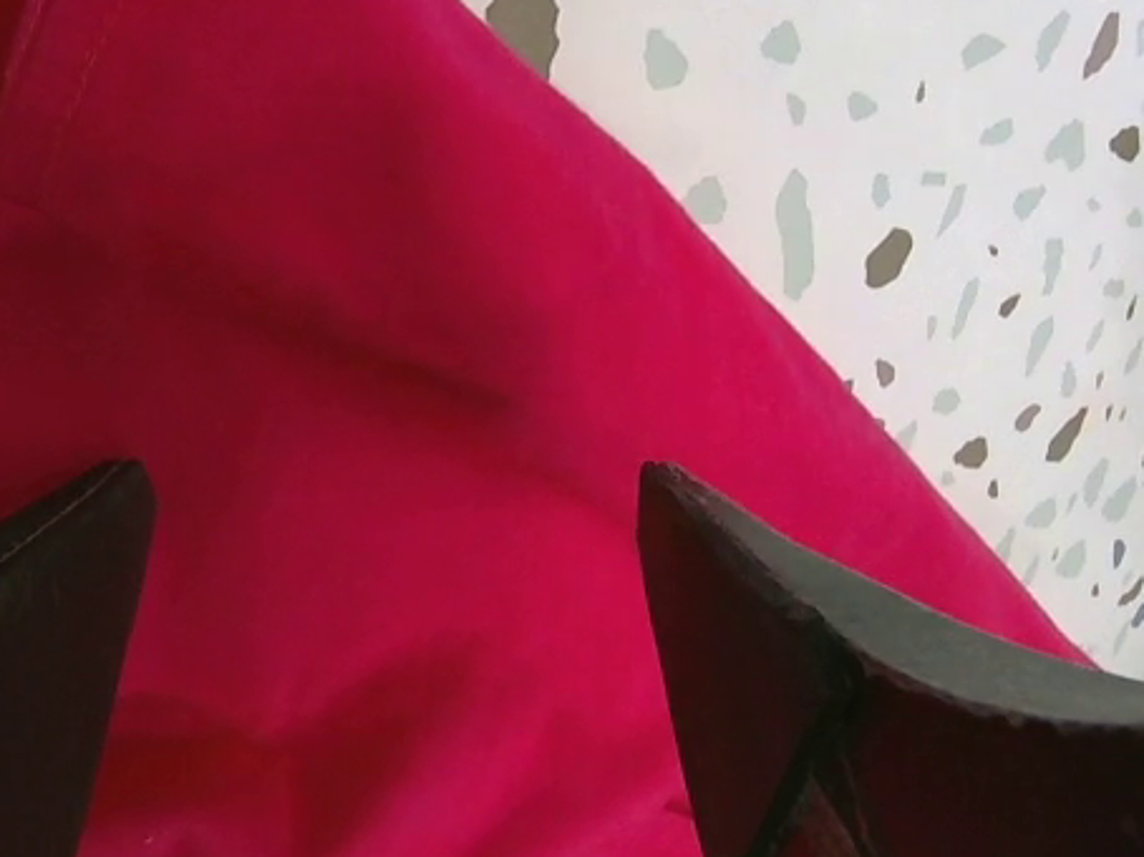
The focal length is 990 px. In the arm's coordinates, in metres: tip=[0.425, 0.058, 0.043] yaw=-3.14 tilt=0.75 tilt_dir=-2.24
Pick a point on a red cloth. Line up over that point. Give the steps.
Red cloth: at (328, 462)
Where the gripper would land: (327, 430)
Offset right in the picture: about 0.001 m
Offset up in the picture: about -0.007 m
Picture right, in the arm's axes = (cos(yaw), sin(yaw)) = (cos(-3.14), sin(-3.14)) = (-1.000, -0.002)
Picture up, in the arm's axes = (-sin(yaw), cos(yaw)) = (0.002, -1.000)
Move = offset right * picture right + offset up * picture up = 0.001 * (-1.000, -0.002) + (-0.007) * (0.002, -1.000) = (-0.001, 0.007) m
New position = tip + move = (0.425, 0.058) + (-0.001, 0.007) = (0.424, 0.065) m
Length of the move = sqrt((-0.001)^2 + 0.007^2) = 0.007 m
Already lined up (within 0.02 m)? 0.007 < 0.02, so yes
